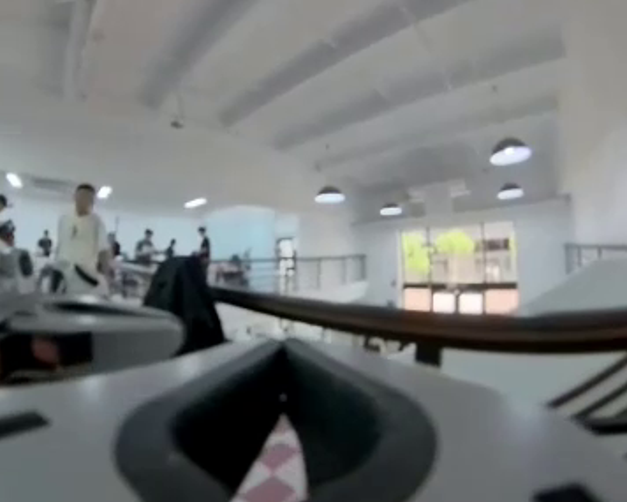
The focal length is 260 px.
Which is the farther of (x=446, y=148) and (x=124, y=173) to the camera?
(x=446, y=148)

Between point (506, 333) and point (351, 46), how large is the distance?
3.410m

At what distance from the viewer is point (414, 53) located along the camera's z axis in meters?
2.786

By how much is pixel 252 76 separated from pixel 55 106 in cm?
299.3

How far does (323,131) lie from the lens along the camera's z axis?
4530 millimetres

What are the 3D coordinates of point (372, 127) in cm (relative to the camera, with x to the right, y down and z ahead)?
(110.9, -219.3, 446.4)

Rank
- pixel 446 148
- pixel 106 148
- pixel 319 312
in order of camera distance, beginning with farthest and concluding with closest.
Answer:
pixel 446 148, pixel 106 148, pixel 319 312

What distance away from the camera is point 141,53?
87.10 inches

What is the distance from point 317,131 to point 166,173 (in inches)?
110.18

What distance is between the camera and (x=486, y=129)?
407.8 cm

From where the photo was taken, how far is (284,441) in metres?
0.519

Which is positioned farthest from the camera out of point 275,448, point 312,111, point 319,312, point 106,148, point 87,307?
point 312,111

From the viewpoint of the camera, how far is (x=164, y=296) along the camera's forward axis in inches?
29.82

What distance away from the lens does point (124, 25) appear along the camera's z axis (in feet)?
5.662

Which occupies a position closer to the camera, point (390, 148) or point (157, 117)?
point (157, 117)

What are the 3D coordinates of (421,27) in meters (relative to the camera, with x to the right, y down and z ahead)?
(1.318, -2.462, 2.315)

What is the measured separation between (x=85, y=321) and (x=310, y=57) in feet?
12.529

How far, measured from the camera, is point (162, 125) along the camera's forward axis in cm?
351.2

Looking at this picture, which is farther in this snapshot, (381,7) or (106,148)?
(106,148)

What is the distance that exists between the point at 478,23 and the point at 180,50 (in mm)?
3545

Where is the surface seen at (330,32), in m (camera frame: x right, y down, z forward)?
(0.263, -2.517, 2.493)

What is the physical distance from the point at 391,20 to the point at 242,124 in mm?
2919

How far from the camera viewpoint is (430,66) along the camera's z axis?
9.841 ft
